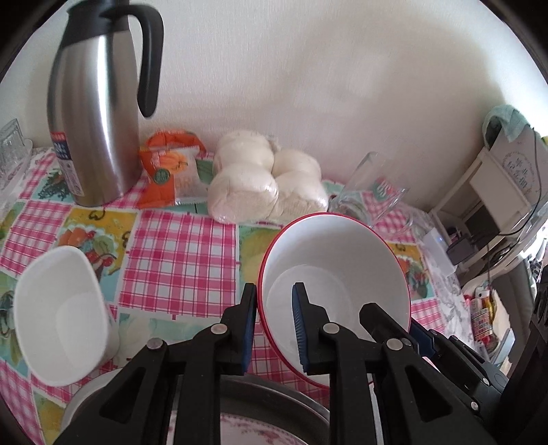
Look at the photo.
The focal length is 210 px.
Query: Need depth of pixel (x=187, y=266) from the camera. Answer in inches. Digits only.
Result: 8.2
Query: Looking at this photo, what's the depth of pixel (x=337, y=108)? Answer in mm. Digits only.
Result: 313
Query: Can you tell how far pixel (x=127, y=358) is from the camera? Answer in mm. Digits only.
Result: 133
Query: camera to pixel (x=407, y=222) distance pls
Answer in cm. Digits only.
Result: 39.9
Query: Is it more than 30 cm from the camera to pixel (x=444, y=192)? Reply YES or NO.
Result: YES
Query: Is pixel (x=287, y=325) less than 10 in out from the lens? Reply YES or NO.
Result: YES
